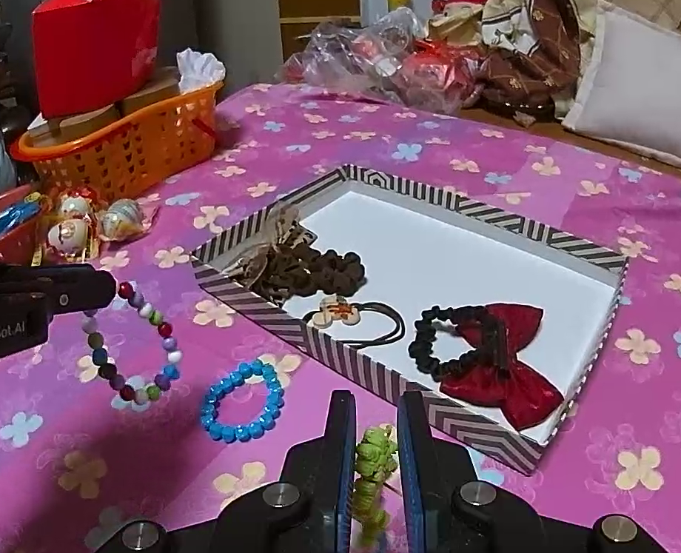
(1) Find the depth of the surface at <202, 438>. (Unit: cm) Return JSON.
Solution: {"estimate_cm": 28.3}
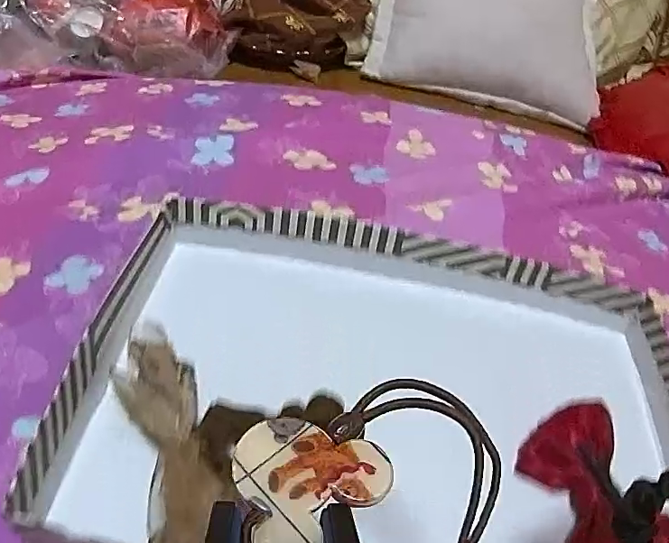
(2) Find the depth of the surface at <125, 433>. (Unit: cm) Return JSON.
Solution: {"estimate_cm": 24.0}
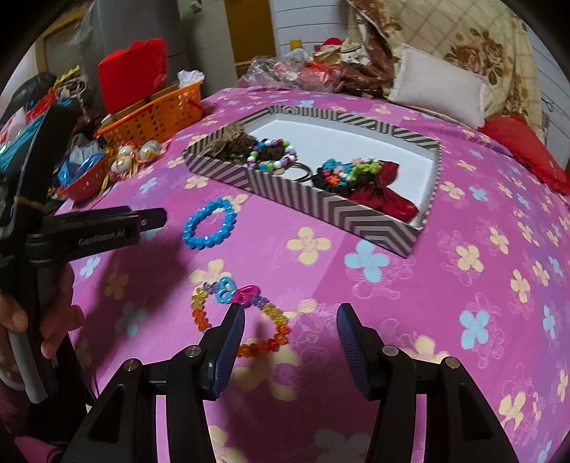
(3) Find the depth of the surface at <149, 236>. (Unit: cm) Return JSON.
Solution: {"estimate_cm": 22.6}
